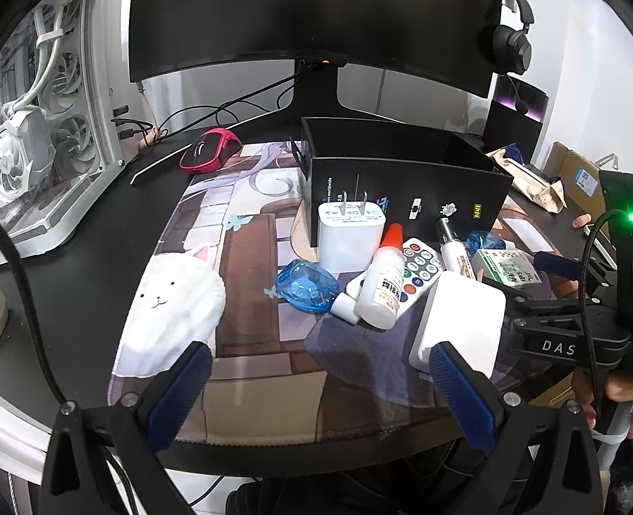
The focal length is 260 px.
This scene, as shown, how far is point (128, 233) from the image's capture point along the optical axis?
0.21m

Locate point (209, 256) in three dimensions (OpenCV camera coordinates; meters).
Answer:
(-0.083, -0.001, 0.190)

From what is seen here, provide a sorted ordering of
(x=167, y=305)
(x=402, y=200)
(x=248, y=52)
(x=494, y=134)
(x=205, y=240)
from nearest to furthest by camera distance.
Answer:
(x=167, y=305)
(x=402, y=200)
(x=205, y=240)
(x=248, y=52)
(x=494, y=134)

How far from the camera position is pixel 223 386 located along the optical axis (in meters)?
0.12

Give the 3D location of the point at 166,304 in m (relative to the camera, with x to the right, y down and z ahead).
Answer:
(-0.103, 0.031, 0.155)

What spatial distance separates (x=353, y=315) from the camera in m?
0.14

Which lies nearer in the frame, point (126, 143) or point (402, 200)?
point (402, 200)

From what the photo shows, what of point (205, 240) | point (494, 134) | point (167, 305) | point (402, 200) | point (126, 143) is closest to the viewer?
point (167, 305)

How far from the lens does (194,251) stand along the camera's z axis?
0.635ft

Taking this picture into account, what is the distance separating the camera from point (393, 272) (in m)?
0.15

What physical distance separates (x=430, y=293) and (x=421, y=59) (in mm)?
381

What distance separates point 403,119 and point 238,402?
0.65 meters

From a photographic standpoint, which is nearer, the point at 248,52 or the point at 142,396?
the point at 142,396

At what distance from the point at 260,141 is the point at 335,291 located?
325mm

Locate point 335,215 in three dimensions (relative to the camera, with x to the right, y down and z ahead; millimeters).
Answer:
(12, -26, 162)

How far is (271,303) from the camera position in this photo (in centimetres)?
16.1

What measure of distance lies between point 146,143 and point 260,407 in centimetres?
48.6

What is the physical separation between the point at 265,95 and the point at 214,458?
0.58m

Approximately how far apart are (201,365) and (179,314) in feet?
0.23

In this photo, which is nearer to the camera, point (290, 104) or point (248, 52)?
point (248, 52)

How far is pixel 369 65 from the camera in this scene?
307 mm

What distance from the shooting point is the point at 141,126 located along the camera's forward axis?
1.051 ft

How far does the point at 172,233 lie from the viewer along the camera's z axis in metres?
0.21
